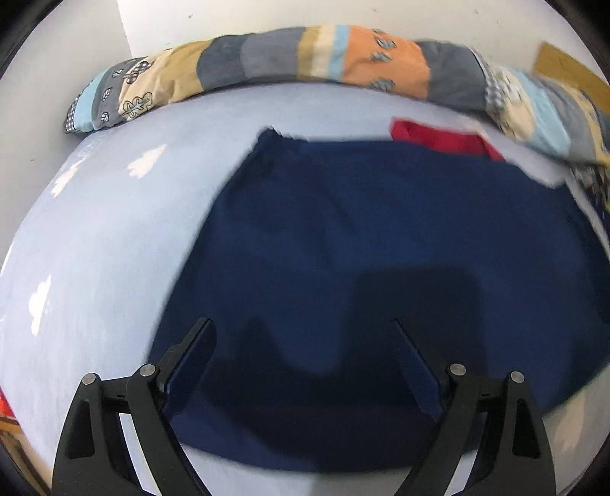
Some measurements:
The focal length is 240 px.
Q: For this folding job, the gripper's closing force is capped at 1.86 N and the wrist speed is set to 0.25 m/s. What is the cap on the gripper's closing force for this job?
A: The gripper's closing force is capped at 1.86 N.
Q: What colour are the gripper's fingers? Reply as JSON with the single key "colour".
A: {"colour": "black"}
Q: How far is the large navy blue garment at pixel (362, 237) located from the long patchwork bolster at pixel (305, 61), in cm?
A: I'd say 39.4cm.
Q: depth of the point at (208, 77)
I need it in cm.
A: Approximately 36.4cm.
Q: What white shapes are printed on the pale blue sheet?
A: Cloud-like shapes
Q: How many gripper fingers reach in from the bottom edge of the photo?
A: Two
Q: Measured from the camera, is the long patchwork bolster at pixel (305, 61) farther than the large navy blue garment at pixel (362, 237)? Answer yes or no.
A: yes
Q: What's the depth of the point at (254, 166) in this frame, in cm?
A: 21.0cm from the camera.
